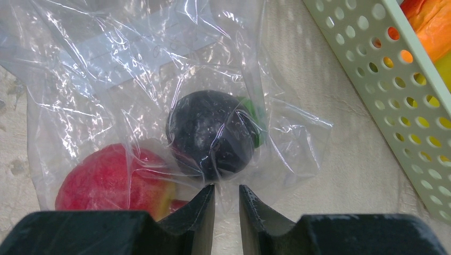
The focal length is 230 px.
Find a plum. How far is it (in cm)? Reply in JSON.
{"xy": [211, 135], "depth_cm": 14.2}
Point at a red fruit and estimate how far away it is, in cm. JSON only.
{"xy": [94, 189], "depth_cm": 13.6}
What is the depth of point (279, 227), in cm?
7.5
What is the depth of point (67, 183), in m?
0.140
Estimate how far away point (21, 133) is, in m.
0.194
